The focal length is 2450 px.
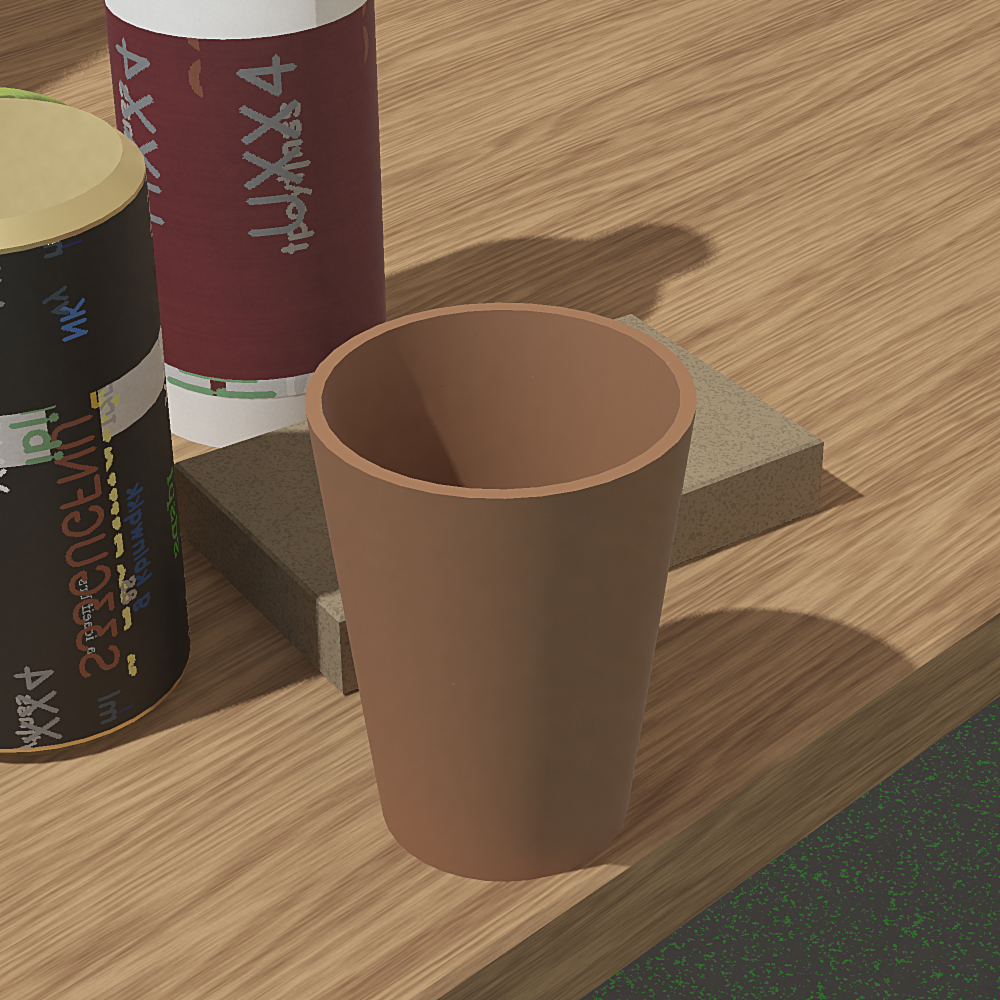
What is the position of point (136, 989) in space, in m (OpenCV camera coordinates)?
(-0.067, 0.090, 0.450)

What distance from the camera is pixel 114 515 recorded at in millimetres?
485

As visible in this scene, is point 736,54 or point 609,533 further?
point 736,54

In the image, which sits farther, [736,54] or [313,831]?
[736,54]

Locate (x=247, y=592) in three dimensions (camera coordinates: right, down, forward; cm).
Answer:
(-5.7, 2.1, 55.3)

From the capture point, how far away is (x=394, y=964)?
45.5 cm

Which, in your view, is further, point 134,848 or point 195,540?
point 195,540

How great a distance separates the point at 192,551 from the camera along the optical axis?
1.880ft

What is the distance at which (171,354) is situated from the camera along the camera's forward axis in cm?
60.5

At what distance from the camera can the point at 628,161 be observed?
75.5cm

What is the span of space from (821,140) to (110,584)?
35.4 cm

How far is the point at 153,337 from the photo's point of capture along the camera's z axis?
1.584ft

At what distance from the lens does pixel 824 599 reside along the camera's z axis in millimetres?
554

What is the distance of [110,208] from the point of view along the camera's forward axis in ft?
1.498

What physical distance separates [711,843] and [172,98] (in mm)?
212

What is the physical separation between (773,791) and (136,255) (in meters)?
0.171

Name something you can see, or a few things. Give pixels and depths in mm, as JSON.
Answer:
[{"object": "cup", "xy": [502, 581], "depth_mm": 426}]

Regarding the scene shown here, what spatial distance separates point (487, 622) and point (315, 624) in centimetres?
10.0
